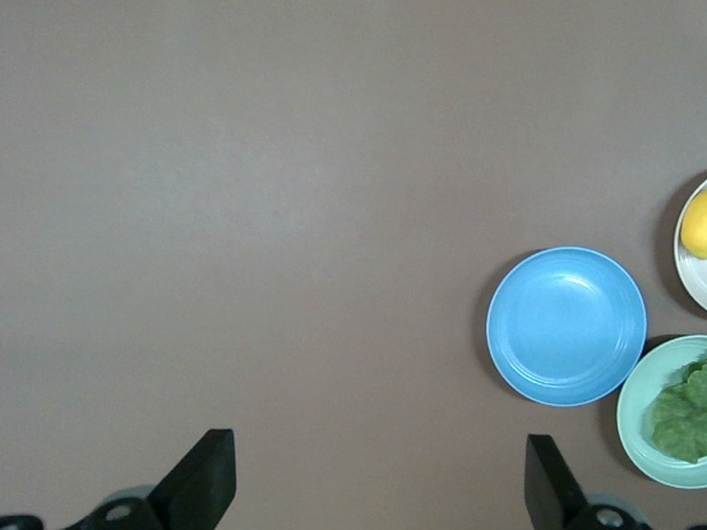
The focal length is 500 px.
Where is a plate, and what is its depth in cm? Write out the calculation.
Position in the image: (565, 328)
Edge pixels: (486, 326), (646, 326)
Apparent size = 646 − 486 = 160 px
True size ≈ 19.4 cm
Depth = focal length × true size / apparent size = 500 × 19.4 / 160 = 60.6 cm
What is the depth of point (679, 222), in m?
0.596
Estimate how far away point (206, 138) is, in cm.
60.2
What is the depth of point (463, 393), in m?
0.630
